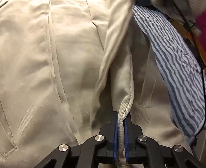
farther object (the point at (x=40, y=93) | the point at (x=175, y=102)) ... point at (x=175, y=102)
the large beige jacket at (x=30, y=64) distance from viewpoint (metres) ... 0.11
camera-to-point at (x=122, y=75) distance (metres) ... 0.12
